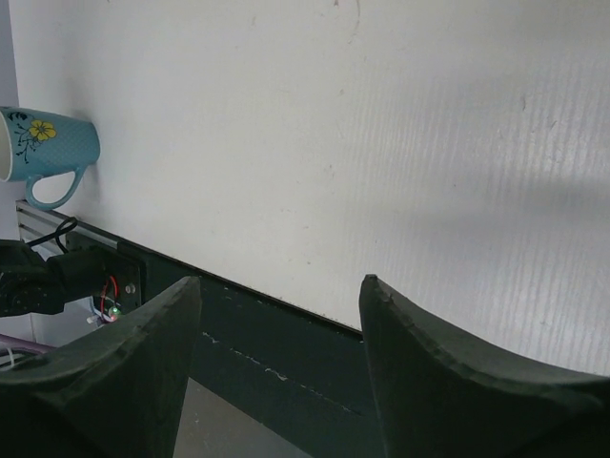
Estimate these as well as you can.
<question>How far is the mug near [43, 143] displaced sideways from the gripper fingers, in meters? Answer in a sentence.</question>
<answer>Relative to the jaws, the side-to-side position of the mug near [43, 143] is 0.266 m to the left.</answer>
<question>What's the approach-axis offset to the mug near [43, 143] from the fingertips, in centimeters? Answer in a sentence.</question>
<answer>The gripper's remaining advance to be level with the mug near [43, 143] is 28.3 cm.</answer>
